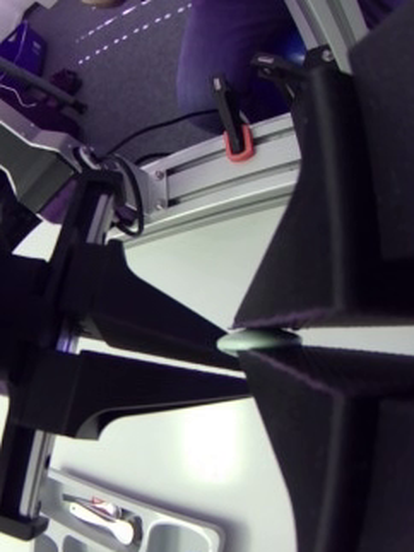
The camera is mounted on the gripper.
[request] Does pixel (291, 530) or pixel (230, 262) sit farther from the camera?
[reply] pixel (230, 262)
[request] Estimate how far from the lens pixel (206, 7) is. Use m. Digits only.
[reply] 0.710
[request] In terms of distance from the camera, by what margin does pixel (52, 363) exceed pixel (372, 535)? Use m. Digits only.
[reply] 0.088
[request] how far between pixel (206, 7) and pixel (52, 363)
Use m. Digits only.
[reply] 0.861
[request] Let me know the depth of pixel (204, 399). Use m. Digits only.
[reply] 0.133
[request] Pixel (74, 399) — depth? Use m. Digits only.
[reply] 0.120
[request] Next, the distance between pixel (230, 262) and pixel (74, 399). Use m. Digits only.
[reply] 0.308
